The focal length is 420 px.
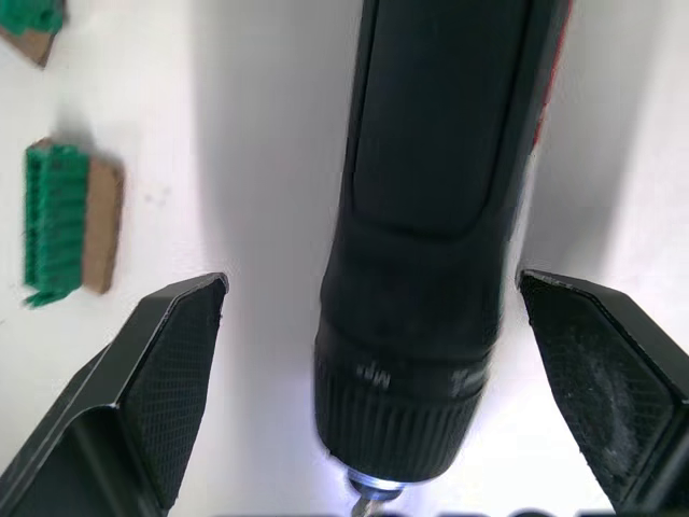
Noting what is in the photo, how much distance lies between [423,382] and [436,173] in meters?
0.042

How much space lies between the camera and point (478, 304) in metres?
0.086

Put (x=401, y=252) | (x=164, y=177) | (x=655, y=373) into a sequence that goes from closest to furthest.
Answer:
(x=655, y=373) → (x=401, y=252) → (x=164, y=177)

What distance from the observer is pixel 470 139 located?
0.075 metres

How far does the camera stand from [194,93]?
11.9 cm

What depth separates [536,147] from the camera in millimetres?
97

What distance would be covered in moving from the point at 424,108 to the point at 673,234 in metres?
0.066

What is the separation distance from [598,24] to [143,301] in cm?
10.5

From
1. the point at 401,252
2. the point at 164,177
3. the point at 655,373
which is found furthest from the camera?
the point at 164,177

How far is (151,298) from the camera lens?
0.076 metres

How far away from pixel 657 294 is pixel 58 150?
159 mm

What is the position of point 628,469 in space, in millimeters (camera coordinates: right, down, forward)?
(44, 34, 66)

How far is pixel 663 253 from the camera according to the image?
9.6 cm

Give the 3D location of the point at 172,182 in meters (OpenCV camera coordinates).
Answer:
(-0.052, -0.021, 0.128)

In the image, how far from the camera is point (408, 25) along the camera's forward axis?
0.242ft

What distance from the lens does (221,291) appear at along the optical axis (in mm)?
102

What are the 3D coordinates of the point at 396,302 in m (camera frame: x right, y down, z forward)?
(0.010, 0.010, 0.086)

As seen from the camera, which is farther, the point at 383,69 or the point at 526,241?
the point at 526,241

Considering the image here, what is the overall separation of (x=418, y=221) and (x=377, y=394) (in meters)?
0.038

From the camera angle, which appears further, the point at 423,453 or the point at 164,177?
the point at 164,177

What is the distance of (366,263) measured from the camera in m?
0.087

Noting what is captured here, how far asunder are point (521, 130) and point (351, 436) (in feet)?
0.242

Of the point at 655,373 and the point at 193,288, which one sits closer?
the point at 655,373
